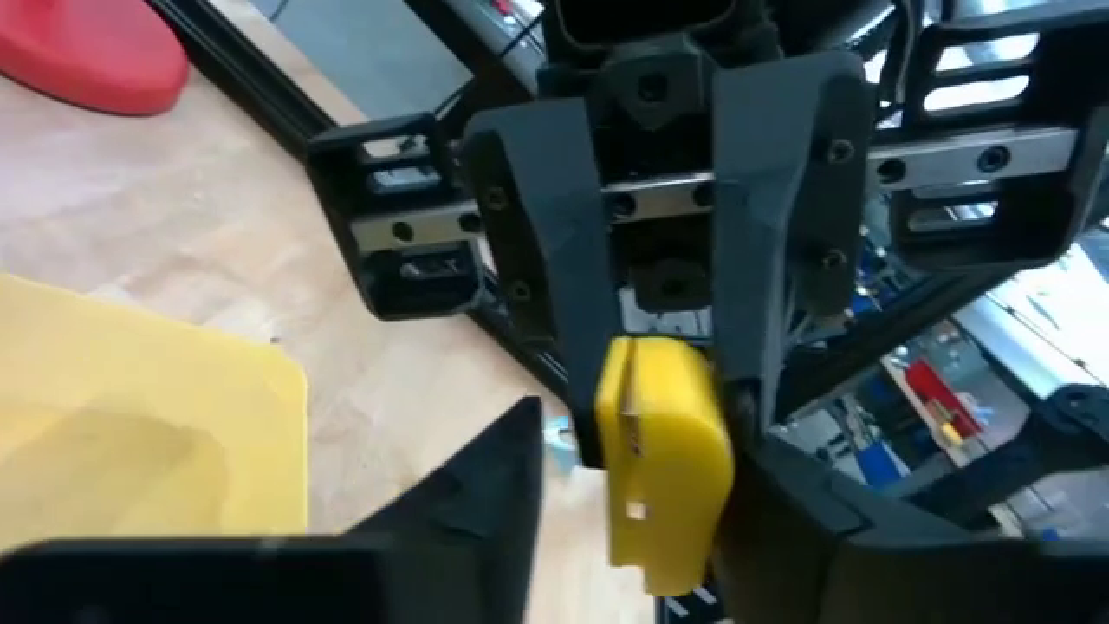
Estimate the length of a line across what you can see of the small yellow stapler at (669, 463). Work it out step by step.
Physical size ~ 1.8 cm
Edges: (606, 470), (734, 457)
Apparent size = sqrt((734 - 606)**2 + (470 - 457)**2) = 129 px
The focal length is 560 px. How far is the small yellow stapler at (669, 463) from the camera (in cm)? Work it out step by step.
Distance = focal length * physical size / apparent size = 560 * 1.8 / 129 = 7.8 cm
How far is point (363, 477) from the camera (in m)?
0.35
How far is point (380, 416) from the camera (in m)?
0.40
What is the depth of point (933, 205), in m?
0.14
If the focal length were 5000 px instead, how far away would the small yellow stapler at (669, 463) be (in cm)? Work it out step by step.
Distance = focal length * physical size / apparent size = 5000 * 1.8 / 129 = 69.8 cm
